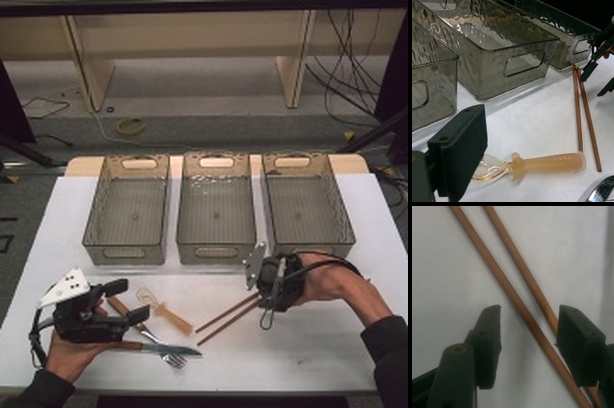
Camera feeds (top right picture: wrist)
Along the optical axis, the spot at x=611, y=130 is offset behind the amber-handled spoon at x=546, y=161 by 7 cm.
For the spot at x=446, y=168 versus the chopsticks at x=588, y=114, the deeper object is the chopsticks at x=588, y=114.
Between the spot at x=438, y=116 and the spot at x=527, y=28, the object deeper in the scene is the spot at x=527, y=28.
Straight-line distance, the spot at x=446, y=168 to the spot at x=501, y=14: 37 cm.
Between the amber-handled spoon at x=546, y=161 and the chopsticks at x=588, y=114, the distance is 13 cm.
